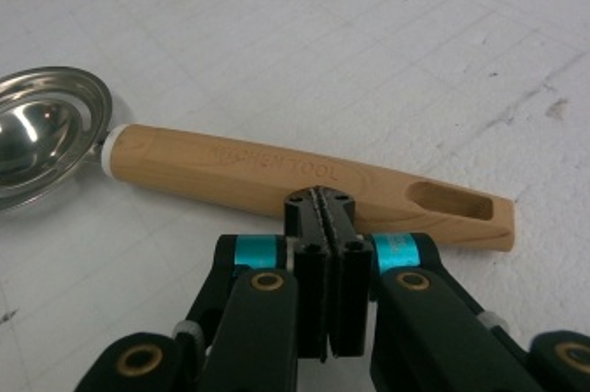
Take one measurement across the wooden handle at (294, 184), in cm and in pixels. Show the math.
Physical span ~ 12.1 cm
Opposite edges: (103, 149), (513, 225)
Span in the image = sqrt((513 - 103)**2 + (225 - 149)**2) = 417 px
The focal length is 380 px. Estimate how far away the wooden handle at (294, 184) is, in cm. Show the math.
Distance = focal length * physical span / span in the image = 380 * 12.1 / 417 = 11.0 cm
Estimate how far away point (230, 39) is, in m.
0.172
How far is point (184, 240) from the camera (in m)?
0.120
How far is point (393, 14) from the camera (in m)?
0.166
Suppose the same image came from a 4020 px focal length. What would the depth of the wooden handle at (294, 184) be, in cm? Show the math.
Distance = focal length * physical span / span in the image = 4020 * 12.1 / 417 = 116.6 cm
